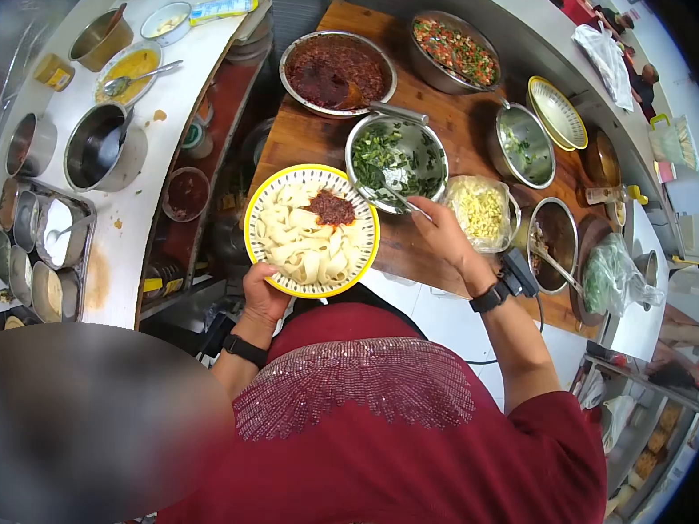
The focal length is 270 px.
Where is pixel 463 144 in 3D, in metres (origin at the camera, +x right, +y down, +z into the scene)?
(0.250, -0.251, 0.514)

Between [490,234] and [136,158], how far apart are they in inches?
24.67

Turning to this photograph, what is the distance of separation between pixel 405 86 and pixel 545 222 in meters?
0.451

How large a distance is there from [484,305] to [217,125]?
78.9cm

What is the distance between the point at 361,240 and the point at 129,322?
15.35 inches

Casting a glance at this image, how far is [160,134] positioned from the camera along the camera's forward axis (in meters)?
0.301

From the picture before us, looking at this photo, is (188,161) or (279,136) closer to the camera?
(279,136)

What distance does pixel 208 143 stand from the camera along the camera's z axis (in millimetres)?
622

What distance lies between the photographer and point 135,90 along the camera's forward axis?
10.44 inches

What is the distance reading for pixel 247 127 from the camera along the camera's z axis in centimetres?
98.1

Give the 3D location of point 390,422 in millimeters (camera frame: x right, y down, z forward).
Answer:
(32, 113, 168)

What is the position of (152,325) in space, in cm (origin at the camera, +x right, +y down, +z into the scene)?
(-58.1, 18.9, 64.3)

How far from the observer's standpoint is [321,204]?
1.328 feet

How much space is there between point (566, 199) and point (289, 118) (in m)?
0.730

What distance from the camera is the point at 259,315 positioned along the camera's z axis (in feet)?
1.218

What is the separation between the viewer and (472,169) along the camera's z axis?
1.716 ft

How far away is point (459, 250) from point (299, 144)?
327 millimetres

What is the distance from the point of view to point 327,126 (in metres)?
0.470

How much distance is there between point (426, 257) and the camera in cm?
51.7
